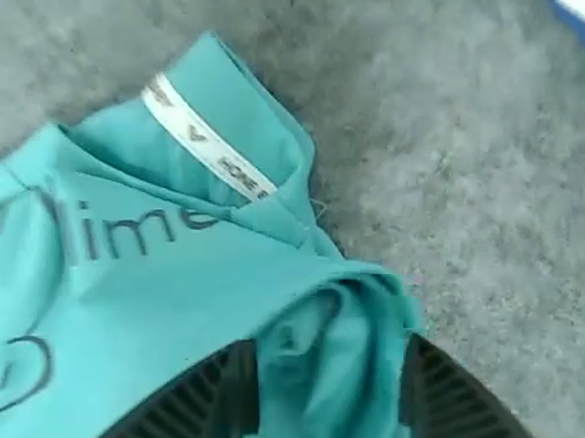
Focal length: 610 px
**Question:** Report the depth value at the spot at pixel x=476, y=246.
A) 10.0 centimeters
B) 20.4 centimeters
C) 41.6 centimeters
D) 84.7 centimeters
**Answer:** B

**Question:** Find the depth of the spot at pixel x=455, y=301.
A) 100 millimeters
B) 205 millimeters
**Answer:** B

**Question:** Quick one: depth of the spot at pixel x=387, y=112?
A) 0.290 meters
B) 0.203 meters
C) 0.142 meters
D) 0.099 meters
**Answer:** B

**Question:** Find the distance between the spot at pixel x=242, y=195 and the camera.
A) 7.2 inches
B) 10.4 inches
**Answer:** A

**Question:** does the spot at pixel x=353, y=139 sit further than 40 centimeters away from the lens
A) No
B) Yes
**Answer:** A

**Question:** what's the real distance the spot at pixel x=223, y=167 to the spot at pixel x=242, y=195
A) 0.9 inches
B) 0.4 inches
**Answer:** B

